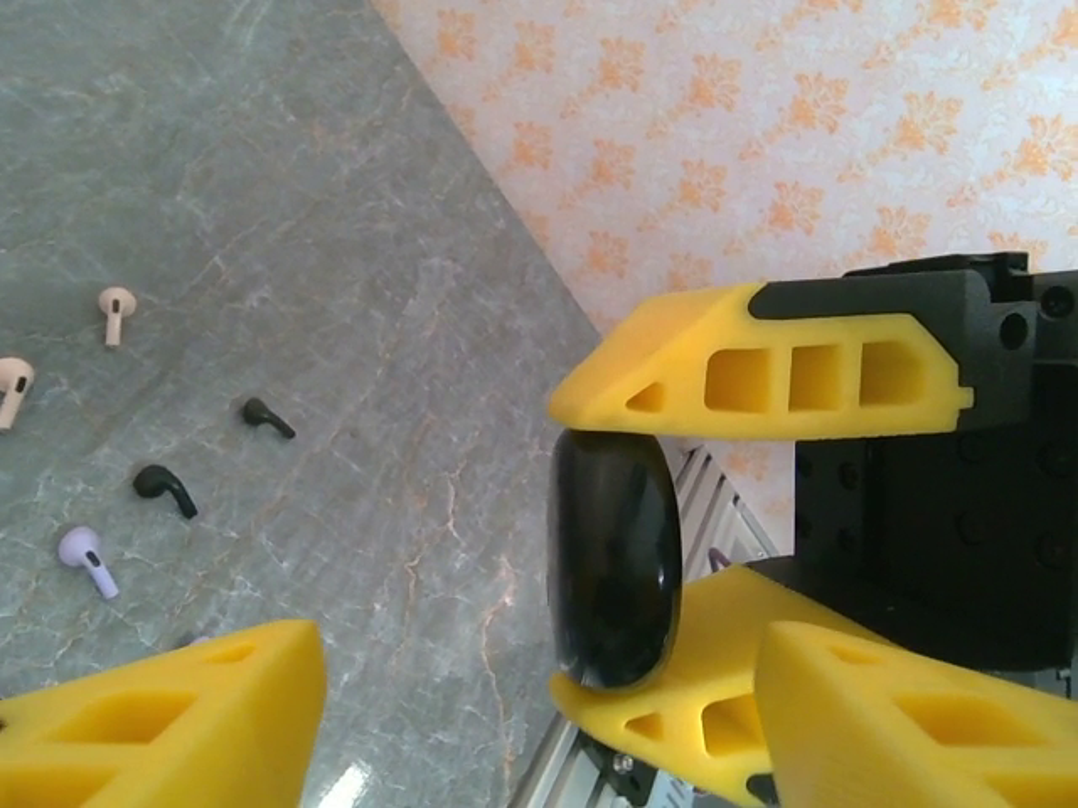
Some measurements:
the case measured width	2.1 centimetres
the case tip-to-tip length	4.1 centimetres
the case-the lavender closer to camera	the case
